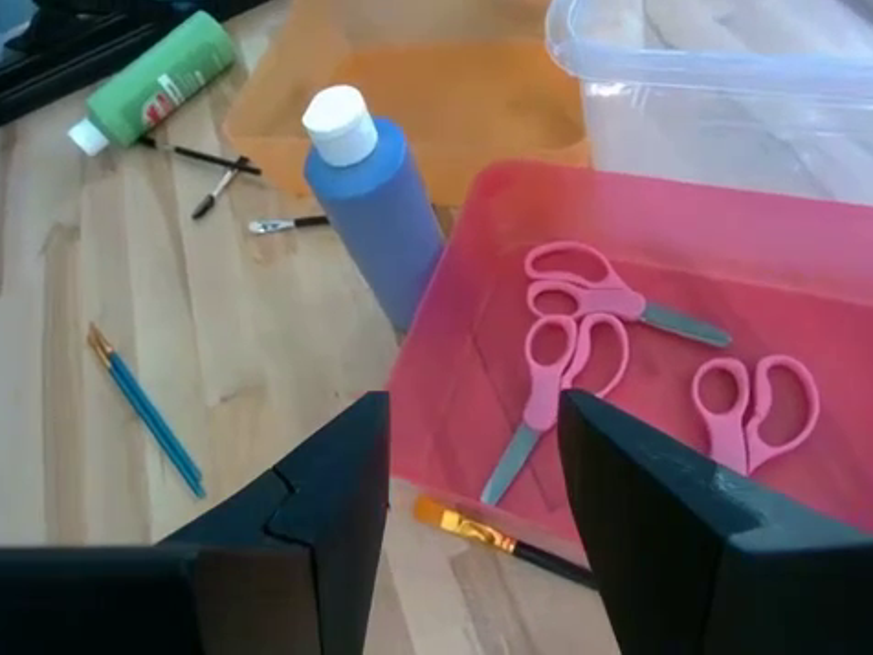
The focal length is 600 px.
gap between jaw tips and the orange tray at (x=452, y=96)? 41.7 centimetres
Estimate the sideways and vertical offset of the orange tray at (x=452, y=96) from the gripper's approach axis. right by 0.7 centimetres, then up by 5.6 centimetres
